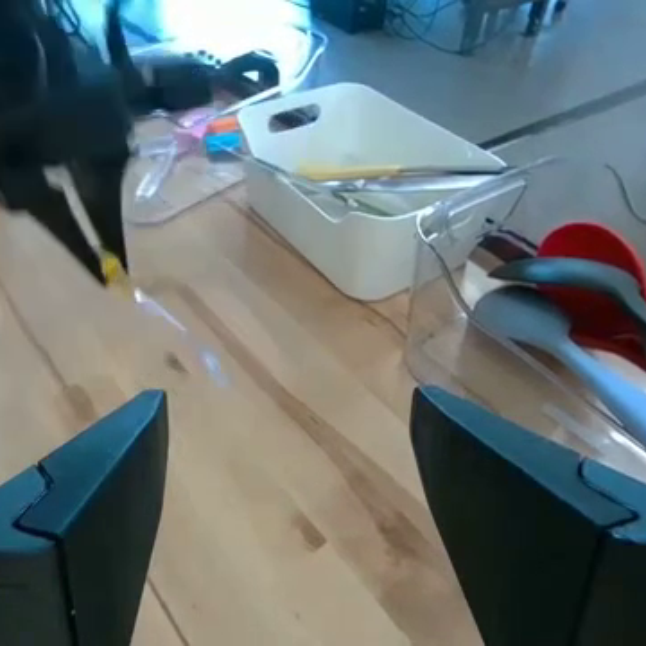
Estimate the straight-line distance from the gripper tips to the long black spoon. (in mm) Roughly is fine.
304 mm
